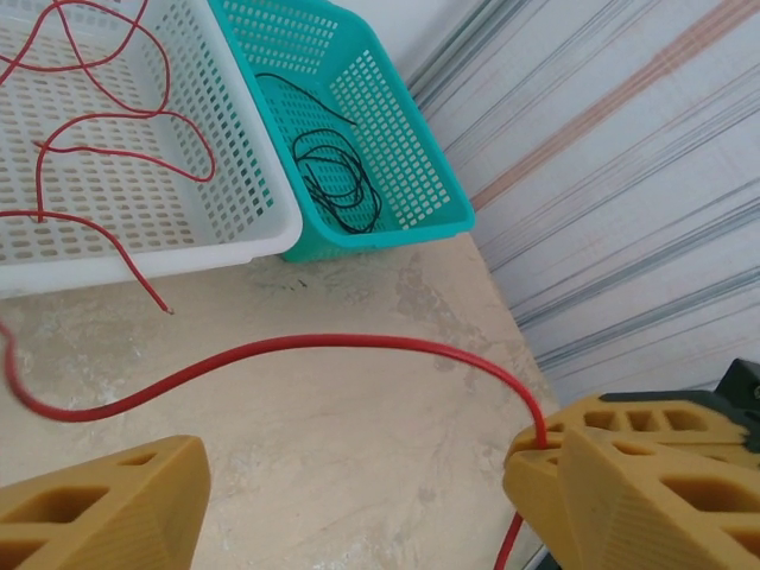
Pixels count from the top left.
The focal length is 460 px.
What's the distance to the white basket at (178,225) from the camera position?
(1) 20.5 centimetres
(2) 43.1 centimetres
2
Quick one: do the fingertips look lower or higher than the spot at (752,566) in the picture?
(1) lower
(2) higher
2
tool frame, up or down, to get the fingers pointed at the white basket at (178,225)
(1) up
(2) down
2
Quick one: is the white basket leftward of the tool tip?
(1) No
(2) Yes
2
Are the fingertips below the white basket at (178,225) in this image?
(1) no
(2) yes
2
